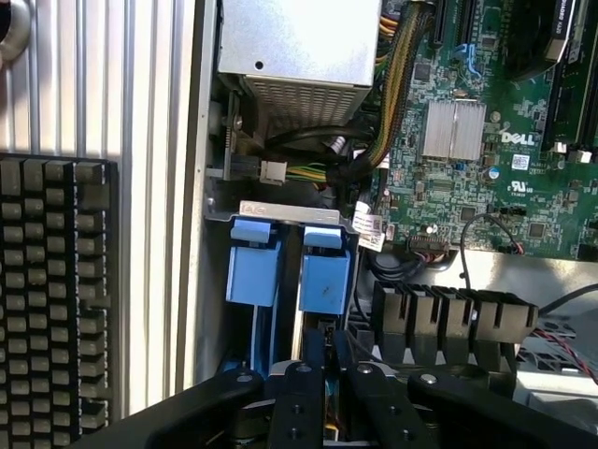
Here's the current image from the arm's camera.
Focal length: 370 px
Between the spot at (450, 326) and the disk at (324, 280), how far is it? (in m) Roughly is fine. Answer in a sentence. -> Taking depth into account, the disk at (324, 280) and the spot at (450, 326) are 0.12m apart.
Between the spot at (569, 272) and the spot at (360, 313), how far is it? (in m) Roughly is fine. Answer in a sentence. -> Taking depth into account, the spot at (360, 313) and the spot at (569, 272) are 0.19m apart.
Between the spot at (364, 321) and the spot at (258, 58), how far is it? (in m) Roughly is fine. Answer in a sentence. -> Taking depth into account, the spot at (258, 58) and the spot at (364, 321) are 0.19m apart.
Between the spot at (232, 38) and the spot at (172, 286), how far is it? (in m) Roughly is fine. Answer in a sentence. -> Taking depth into account, the spot at (172, 286) and the spot at (232, 38) are 0.25m apart.
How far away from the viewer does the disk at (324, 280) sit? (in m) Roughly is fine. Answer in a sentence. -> The disk at (324, 280) lies at roughly 0.17m from the camera.
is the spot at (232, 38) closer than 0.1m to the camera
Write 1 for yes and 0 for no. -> 0
